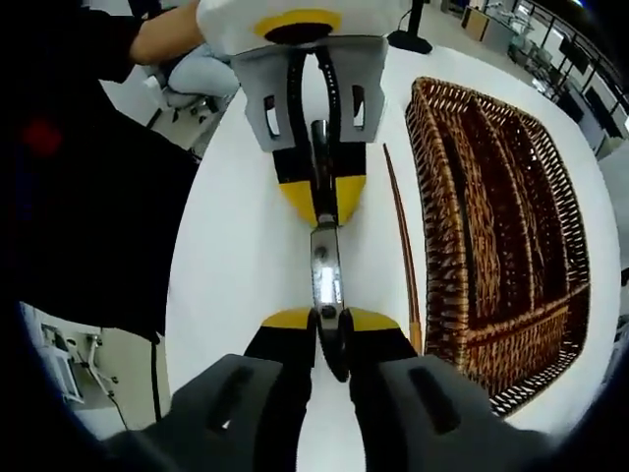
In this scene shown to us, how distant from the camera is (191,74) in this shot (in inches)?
25.95

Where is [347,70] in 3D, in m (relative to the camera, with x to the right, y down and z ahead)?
(0.011, -0.076, 0.087)

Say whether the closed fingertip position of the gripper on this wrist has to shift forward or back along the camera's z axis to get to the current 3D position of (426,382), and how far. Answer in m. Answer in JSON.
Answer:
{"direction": "back", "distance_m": 0.082}

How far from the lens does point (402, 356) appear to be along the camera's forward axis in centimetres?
6.6

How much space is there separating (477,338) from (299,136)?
217 mm

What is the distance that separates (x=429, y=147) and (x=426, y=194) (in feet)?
0.140

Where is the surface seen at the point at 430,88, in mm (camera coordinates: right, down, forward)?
(124, -154, 187)

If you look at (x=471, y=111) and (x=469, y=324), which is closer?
(x=469, y=324)

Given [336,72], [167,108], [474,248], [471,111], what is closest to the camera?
[336,72]

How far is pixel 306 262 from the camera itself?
0.161 metres

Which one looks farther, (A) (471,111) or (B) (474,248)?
(A) (471,111)

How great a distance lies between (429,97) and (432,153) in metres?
0.113

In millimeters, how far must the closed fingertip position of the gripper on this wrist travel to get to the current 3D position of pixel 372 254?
52

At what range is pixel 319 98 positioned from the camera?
0.241m

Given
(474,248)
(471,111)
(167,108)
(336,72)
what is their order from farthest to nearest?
1. (167,108)
2. (471,111)
3. (474,248)
4. (336,72)

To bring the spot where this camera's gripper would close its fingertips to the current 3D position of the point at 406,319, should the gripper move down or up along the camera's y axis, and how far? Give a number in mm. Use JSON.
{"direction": "down", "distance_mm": 25}

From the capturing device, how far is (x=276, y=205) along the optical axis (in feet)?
0.592

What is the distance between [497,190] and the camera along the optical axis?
0.517 ft

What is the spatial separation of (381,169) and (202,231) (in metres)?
0.184

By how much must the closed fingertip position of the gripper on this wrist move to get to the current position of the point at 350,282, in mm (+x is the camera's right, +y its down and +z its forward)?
(8, -6, 28)

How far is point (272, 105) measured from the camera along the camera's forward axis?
10.0 cm

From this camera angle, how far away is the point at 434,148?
0.492ft

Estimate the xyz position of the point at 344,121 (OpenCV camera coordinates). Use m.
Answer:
(0.010, -0.054, 0.106)

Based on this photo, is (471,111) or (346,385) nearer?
(346,385)

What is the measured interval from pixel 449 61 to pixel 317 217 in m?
0.470

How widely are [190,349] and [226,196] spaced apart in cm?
15.5

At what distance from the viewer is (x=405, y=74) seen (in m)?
0.264
